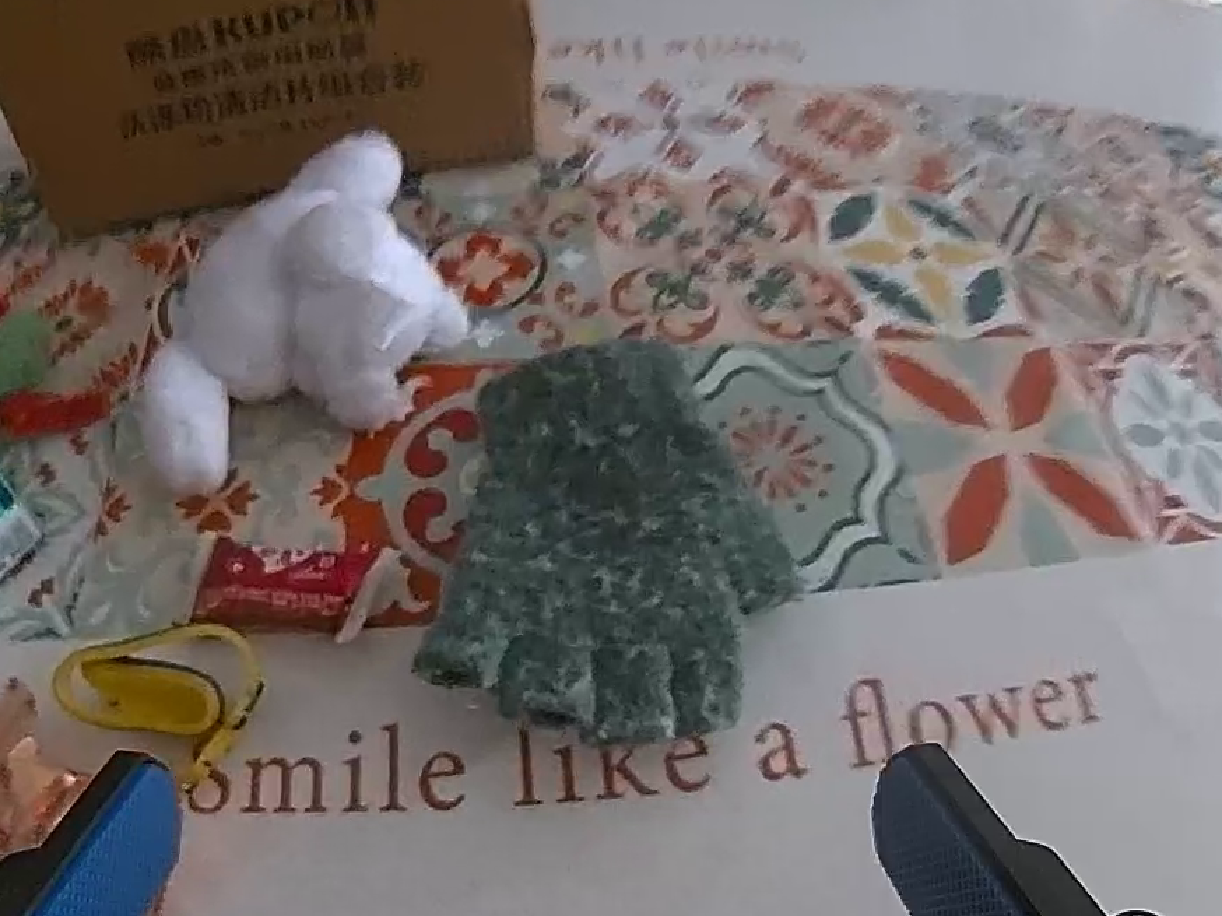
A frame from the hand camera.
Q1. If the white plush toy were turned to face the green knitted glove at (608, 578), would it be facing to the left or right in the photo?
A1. Right

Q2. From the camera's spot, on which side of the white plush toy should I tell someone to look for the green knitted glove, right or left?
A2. Right

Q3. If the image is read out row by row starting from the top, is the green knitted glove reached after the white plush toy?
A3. Yes

